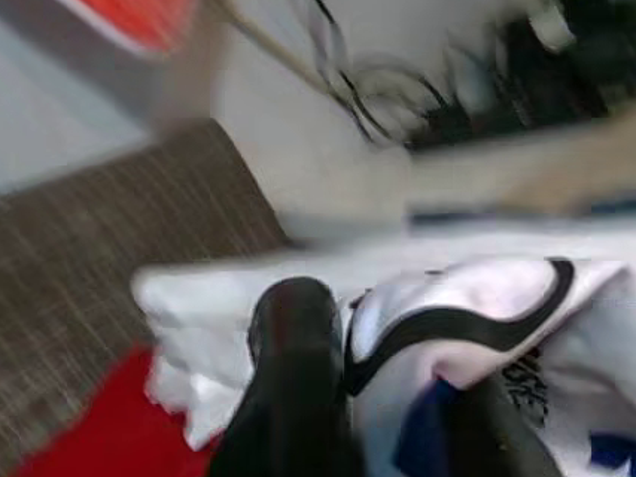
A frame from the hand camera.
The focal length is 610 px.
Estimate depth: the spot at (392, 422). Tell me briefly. Estimated at 6.3 centimeters.
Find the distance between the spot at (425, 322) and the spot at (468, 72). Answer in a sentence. It comes to 79.0 centimeters.
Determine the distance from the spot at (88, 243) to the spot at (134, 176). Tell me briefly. About 7.9 centimeters.
